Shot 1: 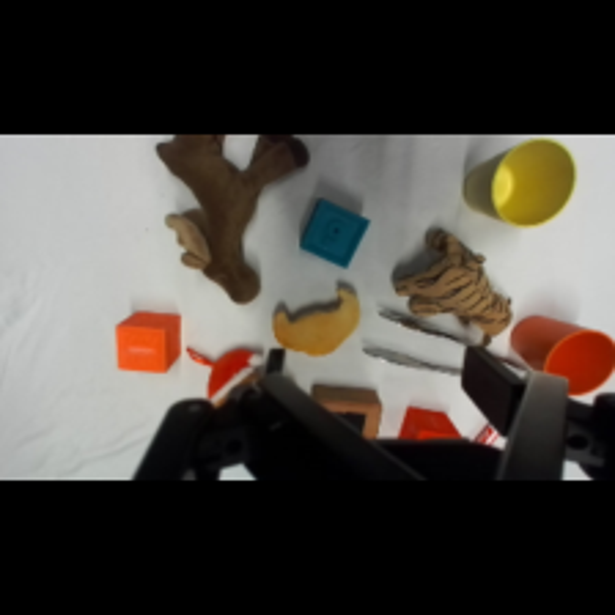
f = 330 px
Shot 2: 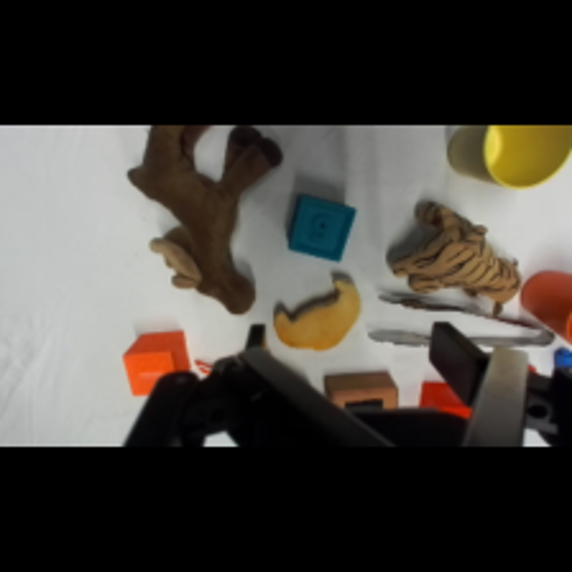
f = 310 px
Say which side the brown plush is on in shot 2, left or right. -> right
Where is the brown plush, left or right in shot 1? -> left
